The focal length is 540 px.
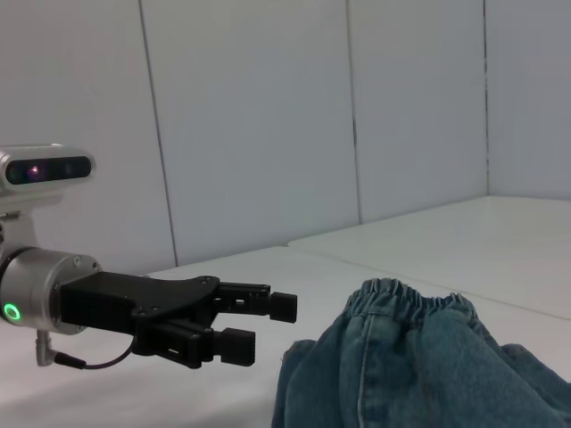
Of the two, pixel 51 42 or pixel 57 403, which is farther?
pixel 51 42

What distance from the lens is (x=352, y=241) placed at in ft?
3.15

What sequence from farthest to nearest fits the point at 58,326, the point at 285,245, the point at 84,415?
the point at 285,245 > the point at 84,415 > the point at 58,326

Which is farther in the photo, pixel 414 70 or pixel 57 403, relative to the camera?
pixel 414 70

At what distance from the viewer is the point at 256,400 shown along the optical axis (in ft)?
1.44

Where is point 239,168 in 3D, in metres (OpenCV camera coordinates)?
(-0.090, -0.082, 0.951)

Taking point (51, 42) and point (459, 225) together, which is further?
point (459, 225)

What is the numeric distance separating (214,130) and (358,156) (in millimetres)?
306

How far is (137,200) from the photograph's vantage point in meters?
0.87

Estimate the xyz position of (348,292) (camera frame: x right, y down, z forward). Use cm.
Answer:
(7.3, 9.8, 68.3)

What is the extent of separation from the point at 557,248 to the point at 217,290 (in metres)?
0.59

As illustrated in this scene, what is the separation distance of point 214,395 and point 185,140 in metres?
0.53

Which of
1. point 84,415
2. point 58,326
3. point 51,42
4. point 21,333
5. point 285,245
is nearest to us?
point 58,326

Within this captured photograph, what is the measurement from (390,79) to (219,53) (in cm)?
36.7

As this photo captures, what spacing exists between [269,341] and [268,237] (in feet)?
1.47

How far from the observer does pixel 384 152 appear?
1103 millimetres

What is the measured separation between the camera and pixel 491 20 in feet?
3.88

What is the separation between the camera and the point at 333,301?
655 mm

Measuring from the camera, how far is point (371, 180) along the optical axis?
109.5 centimetres

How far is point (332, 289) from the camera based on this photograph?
0.71 m

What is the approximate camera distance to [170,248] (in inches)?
35.75

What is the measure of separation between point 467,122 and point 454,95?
0.230ft

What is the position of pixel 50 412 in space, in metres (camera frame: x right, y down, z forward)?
(-0.201, 0.165, 0.456)
